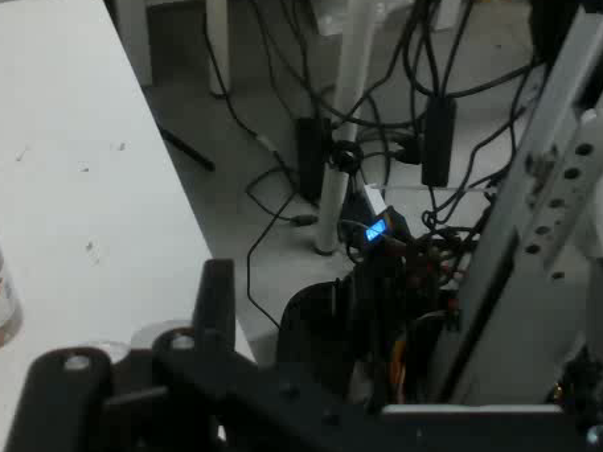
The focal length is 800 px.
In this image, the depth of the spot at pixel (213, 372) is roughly 5 inches.
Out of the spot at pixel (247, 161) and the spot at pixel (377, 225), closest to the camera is the spot at pixel (377, 225).
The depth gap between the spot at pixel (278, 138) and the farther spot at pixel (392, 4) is 10 inches.
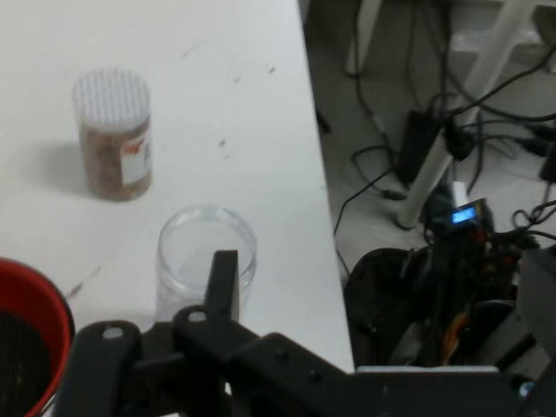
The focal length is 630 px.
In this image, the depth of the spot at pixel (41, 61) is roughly 28 inches.
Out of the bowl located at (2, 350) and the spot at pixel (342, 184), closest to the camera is the bowl located at (2, 350).
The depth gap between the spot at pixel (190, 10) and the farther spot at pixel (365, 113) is 28 inches.
